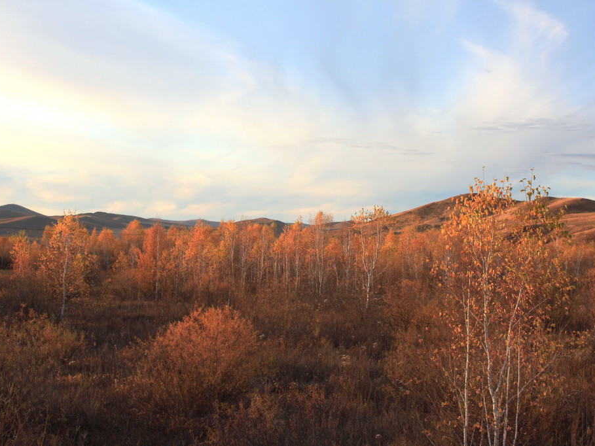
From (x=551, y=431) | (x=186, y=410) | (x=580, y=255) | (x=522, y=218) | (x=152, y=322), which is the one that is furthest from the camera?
(x=580, y=255)

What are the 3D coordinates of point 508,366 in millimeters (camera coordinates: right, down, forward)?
(2925, 1991, 4788)

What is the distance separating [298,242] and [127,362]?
1197 inches

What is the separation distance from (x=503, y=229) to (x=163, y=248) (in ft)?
138

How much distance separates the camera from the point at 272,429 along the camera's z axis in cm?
608

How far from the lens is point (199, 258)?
29.9 metres

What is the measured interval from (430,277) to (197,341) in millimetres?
26173

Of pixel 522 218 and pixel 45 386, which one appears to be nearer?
pixel 522 218

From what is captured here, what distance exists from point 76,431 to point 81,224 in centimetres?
2463

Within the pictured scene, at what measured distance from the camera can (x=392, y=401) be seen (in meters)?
9.20

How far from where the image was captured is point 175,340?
9384 mm

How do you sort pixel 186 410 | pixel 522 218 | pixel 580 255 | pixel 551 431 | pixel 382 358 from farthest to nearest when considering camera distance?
pixel 580 255 → pixel 382 358 → pixel 186 410 → pixel 551 431 → pixel 522 218

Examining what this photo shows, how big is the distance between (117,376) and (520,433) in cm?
1035

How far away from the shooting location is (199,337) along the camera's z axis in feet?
30.0

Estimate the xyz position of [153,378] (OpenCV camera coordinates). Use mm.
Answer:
(-3503, 3811, 8608)

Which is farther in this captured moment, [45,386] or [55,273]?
[55,273]

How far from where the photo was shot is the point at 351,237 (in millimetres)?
42031

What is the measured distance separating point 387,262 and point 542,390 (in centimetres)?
3091

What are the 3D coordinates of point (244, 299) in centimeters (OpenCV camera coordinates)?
(-358, 520, 2385)

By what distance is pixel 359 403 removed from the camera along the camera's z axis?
27.5 ft

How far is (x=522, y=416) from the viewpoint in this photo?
6326 mm

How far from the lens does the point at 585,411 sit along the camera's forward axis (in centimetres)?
696

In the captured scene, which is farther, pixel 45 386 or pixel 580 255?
pixel 580 255
